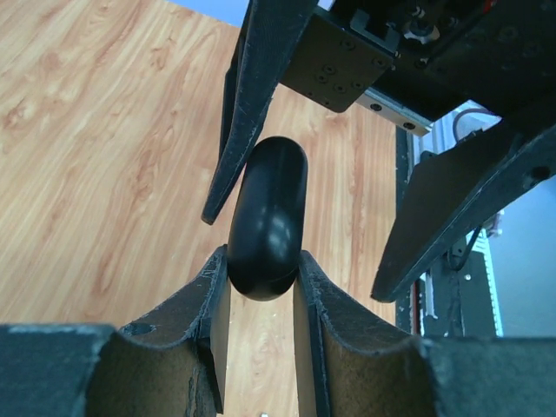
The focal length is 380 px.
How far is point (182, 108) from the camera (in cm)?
57.5
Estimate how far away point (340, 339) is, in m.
0.065
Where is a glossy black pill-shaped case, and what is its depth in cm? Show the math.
Pixel: (268, 216)
Edge pixels: (234, 213), (303, 223)
Size in the image = sqrt((303 - 234)^2 + (223 - 213)^2) = 70 px
Physical size: about 2.3 cm
Distance from the camera = focal length * physical size / size in the image = 380 * 2.3 / 70 = 12.5 cm
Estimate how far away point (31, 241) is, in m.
0.418
